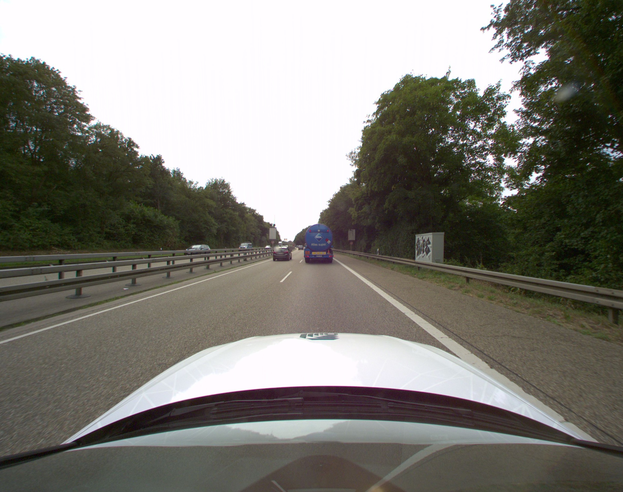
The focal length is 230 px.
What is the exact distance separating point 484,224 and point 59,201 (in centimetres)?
3763

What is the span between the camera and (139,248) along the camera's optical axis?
3251 cm

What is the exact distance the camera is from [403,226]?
18931 mm

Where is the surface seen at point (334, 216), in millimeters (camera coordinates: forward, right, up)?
(45438, 3614, 5500)

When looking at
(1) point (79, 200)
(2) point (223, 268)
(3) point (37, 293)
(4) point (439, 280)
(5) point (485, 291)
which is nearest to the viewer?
(3) point (37, 293)

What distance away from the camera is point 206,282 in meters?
10.0

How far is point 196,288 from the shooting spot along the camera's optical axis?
8630 millimetres

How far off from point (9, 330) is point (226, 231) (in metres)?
60.0

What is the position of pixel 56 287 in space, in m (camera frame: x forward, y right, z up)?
(5.93, -6.60, -1.07)

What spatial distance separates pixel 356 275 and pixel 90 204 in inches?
1177

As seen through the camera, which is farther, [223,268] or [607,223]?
[223,268]

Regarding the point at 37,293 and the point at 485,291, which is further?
the point at 485,291

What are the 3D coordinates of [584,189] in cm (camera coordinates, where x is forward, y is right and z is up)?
(755, 870, 177)

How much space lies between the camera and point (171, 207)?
48.4 m

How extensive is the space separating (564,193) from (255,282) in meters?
11.6

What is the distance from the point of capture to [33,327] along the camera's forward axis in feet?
14.8

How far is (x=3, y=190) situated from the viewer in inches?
777

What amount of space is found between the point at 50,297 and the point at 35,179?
2552 cm

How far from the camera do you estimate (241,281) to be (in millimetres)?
10126

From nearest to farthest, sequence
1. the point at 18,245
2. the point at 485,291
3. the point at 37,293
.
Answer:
the point at 37,293 < the point at 485,291 < the point at 18,245

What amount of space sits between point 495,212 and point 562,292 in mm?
14741

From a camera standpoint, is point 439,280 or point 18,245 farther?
point 18,245

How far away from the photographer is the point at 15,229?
23087mm
